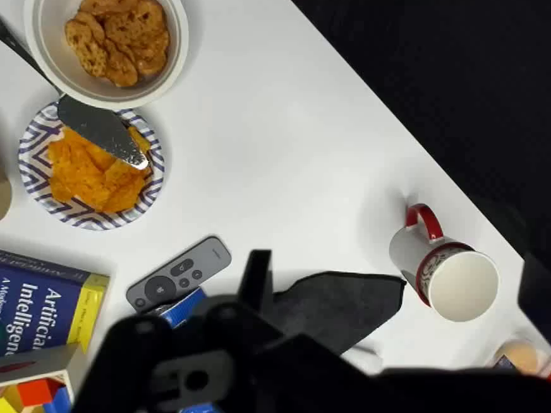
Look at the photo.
* **distance between the patterned bowl near (35, 168) and the white bowl near (40, 35):** 143 millimetres
* **pixel (463, 143) or the patterned bowl near (35, 168) nearer camera:** The patterned bowl near (35, 168)
* **camera range to the white bowl near (40, 35):** 482 millimetres
* **pixel (483, 31) camera distance:** 1355 millimetres
